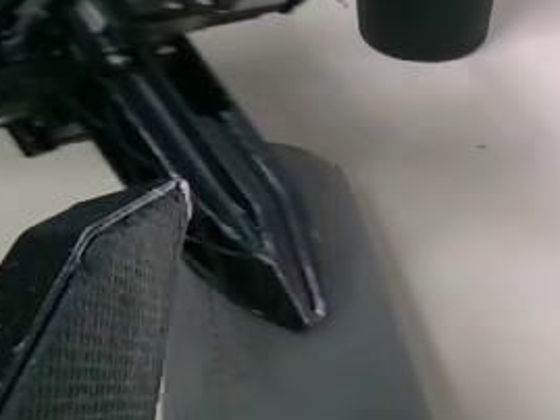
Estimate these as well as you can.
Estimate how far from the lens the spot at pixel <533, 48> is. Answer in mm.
About 352 mm.
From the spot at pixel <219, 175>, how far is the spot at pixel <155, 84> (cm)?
About 2.6 cm.
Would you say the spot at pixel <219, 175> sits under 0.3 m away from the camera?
Yes.
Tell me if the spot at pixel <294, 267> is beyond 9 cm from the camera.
Yes.
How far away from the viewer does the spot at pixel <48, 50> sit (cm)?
About 20.0 cm.
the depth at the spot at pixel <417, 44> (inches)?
About 13.6 in.
